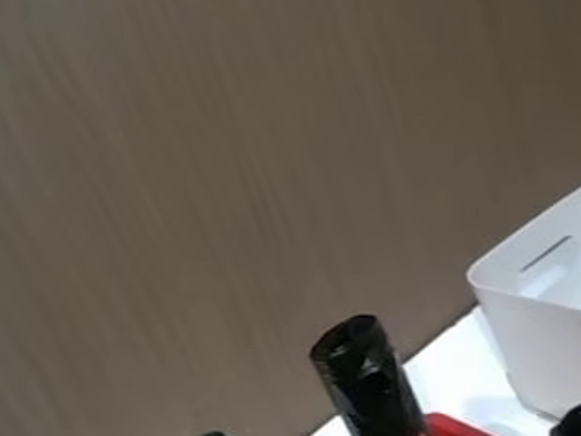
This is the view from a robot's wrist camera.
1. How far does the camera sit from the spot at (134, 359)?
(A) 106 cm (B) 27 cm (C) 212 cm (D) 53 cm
(D) 53 cm
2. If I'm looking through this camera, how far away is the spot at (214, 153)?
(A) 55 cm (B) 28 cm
(A) 55 cm
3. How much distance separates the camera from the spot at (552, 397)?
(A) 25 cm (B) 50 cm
(B) 50 cm
